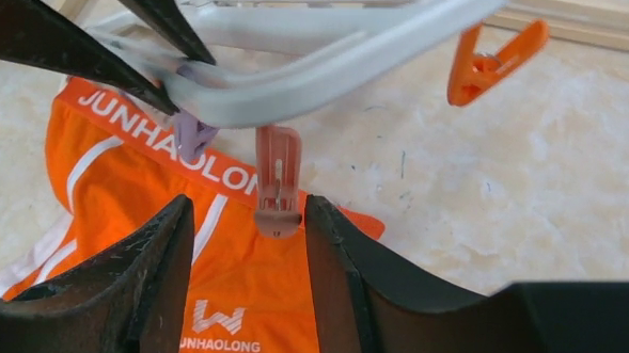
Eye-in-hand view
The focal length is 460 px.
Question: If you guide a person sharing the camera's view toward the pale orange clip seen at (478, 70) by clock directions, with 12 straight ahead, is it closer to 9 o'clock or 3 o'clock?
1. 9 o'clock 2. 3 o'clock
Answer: 2

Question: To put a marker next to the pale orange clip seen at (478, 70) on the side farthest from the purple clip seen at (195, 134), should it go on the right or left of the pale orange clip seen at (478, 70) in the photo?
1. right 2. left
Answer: 1

